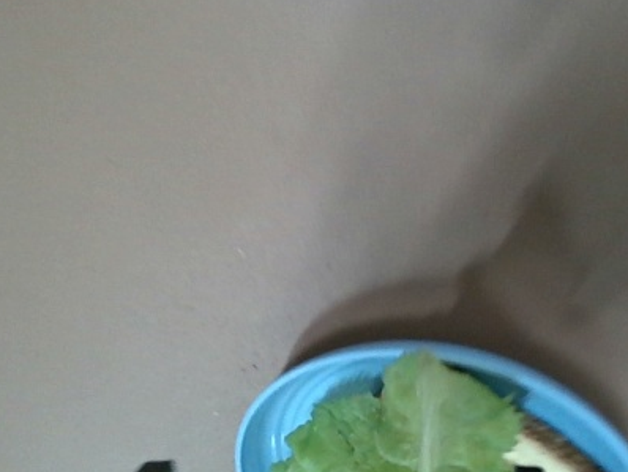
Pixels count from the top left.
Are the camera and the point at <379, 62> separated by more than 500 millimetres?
no
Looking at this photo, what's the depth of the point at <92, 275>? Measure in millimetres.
312 millimetres
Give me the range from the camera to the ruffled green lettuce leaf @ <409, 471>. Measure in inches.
8.1 inches
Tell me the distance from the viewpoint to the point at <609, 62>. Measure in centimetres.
18.5 centimetres
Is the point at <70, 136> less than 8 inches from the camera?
no
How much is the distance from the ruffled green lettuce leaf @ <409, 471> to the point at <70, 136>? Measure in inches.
7.7 inches
